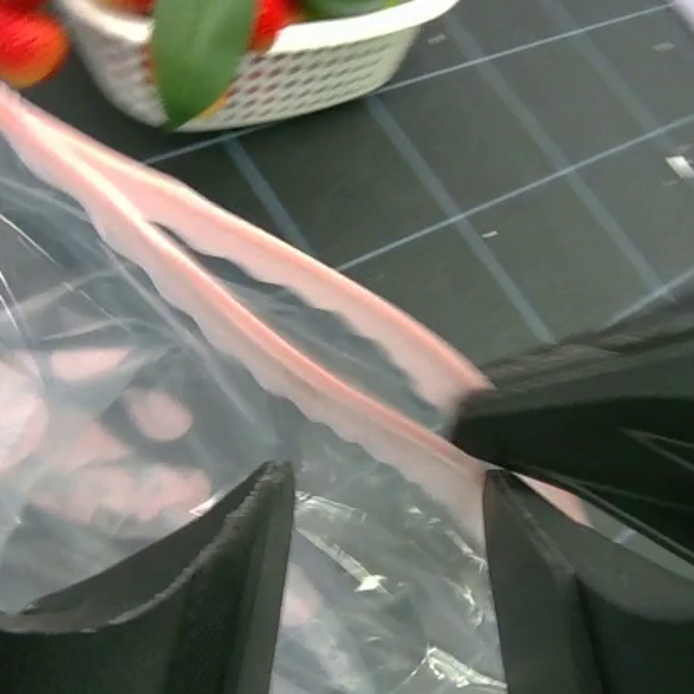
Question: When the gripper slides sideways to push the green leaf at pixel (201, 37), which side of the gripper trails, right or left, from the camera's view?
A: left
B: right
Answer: B

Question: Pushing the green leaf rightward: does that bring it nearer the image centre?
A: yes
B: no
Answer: A

